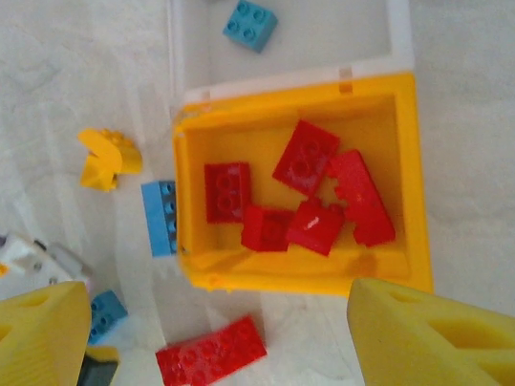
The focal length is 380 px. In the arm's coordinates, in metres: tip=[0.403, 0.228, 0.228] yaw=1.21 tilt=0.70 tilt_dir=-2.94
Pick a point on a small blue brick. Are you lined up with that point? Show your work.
Small blue brick: pixel (250, 25)
Going straight down, the gripper lands at: (324, 235)
Error right in the image ≈ -0.051 m
Error up in the image ≈ 0.166 m
Image right, in the arm's axes = (cos(yaw), sin(yaw)) = (cos(1.21), sin(1.21)) = (0.353, 0.936)
Image up, in the arm's axes = (-sin(yaw), cos(yaw)) = (-0.936, 0.353)
Move = error right · image right + error up · image up = -0.051 · (0.353, 0.936) + 0.166 · (-0.936, 0.353) = (-0.173, 0.011) m
New position = tip + move = (0.403, 0.228) + (-0.173, 0.011) = (0.230, 0.239) m
Length of the move = √((-0.173)² + 0.011²) = 0.173 m
Lined up (within 0.02 m)? 0.173 ≥ 0.02, so no
